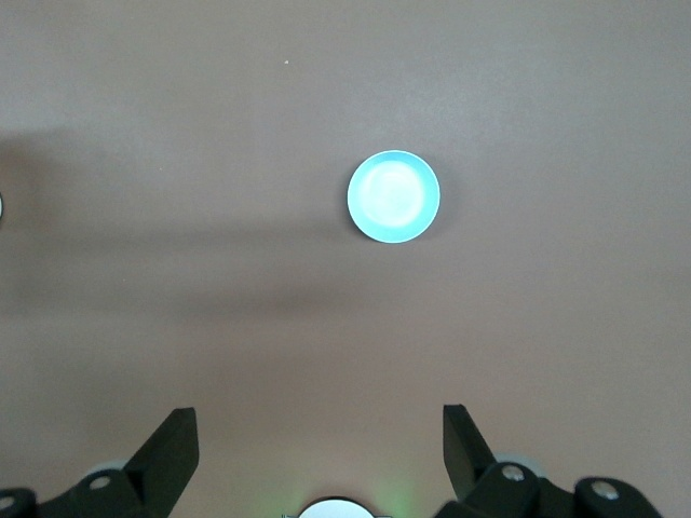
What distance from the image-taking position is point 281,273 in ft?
2.046

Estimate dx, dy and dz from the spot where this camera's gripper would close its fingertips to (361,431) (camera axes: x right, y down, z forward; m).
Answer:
(0.032, 0.219, 0.517)

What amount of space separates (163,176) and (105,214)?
0.110m

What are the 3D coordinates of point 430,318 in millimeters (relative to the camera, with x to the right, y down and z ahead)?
(123, 88, 629)

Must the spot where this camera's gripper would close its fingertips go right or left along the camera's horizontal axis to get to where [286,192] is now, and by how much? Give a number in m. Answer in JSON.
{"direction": "left", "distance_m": 0.077}

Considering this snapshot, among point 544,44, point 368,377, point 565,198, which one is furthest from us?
point 368,377

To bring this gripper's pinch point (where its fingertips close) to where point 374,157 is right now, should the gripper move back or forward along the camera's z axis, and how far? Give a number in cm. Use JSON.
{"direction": "forward", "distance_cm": 39.0}

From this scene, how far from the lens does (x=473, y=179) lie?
1.898ft

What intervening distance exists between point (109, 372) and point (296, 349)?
31.4 cm

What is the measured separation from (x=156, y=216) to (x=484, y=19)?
0.525 metres

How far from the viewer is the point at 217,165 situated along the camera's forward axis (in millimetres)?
590

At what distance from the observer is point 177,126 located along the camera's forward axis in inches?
22.84

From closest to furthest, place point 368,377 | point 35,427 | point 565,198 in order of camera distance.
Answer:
1. point 565,198
2. point 368,377
3. point 35,427

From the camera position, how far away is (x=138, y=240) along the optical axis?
62.2 centimetres

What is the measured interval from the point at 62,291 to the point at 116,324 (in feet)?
0.316

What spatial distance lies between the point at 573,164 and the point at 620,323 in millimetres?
250

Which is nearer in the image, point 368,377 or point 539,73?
point 539,73

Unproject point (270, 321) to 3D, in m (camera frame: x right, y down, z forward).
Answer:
(-0.119, 0.093, 0.643)

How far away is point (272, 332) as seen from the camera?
0.647 meters

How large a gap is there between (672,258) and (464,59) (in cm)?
40.7

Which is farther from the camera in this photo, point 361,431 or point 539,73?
point 361,431

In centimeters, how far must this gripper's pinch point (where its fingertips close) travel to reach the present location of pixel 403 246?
45.8

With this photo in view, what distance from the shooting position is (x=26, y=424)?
0.709 m

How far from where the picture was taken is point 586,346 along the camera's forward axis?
0.628m

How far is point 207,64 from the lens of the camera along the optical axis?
1.835 feet

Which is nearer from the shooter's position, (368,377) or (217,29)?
(217,29)

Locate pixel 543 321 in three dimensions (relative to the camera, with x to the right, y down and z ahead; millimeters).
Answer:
(292, 90, 621)
